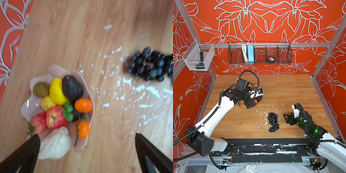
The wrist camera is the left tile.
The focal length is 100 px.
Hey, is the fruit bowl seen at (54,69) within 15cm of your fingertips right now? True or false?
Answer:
False
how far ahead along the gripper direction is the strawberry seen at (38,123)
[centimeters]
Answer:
15cm
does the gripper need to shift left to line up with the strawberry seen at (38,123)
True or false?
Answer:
True
